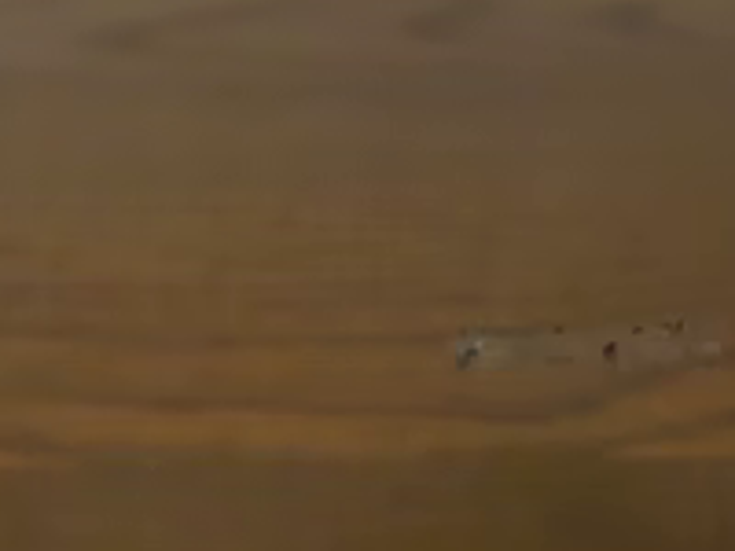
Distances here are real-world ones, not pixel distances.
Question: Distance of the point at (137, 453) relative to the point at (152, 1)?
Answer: The distance is about 27.6 cm.

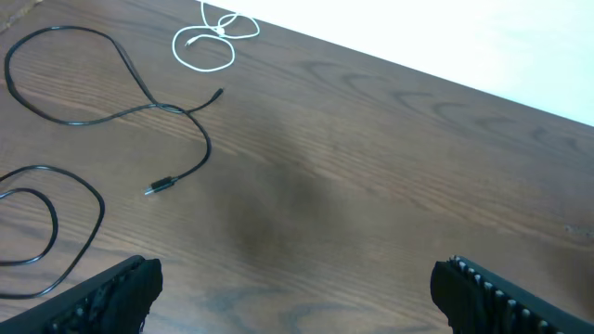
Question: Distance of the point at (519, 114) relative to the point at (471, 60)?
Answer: The distance is about 17.6 cm.

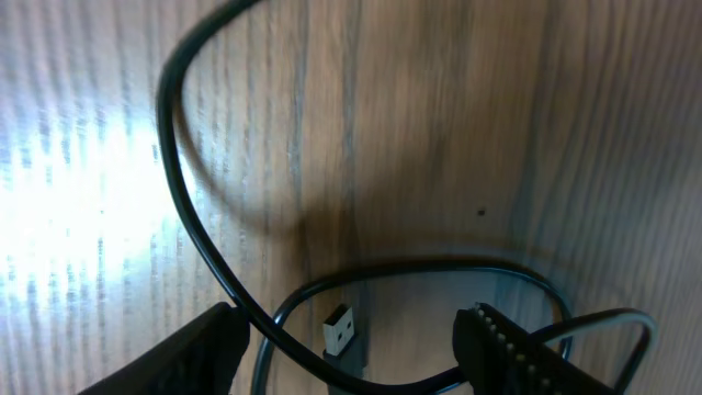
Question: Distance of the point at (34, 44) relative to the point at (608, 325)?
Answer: The distance is about 23.0 cm.

